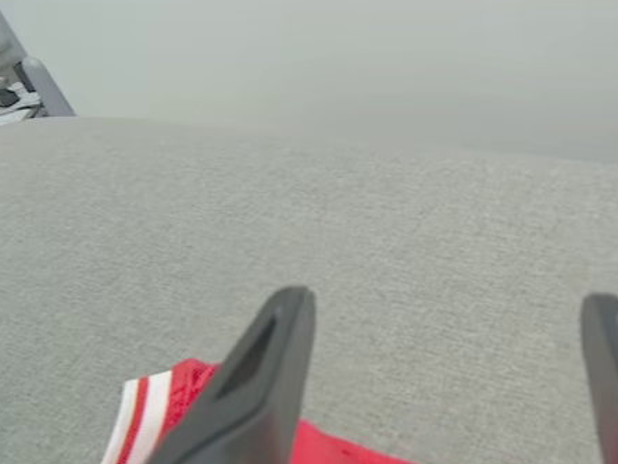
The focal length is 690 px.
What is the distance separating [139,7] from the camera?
943 millimetres

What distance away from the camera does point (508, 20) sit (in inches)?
24.71

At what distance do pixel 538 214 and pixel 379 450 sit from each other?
161 millimetres

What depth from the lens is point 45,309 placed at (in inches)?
15.68

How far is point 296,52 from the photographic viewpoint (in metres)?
0.83

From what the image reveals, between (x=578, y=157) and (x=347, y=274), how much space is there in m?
0.42

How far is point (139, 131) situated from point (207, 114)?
0.42 metres

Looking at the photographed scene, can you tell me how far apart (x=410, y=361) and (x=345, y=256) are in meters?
0.09

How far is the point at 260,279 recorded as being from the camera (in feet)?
1.19

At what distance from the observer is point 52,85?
120.2cm

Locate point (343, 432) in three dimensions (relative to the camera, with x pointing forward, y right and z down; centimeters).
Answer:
(26.8, 1.4, 7.9)

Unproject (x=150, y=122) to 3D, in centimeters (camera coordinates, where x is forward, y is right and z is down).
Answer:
(60.5, -12.6, -9.0)

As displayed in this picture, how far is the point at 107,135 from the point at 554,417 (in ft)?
1.51

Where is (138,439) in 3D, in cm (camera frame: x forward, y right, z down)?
(24.6, -5.8, 7.1)

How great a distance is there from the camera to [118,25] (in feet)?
3.26

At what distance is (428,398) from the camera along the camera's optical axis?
0.881 feet

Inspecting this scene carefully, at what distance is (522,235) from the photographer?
1.099 ft

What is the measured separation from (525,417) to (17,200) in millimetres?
405
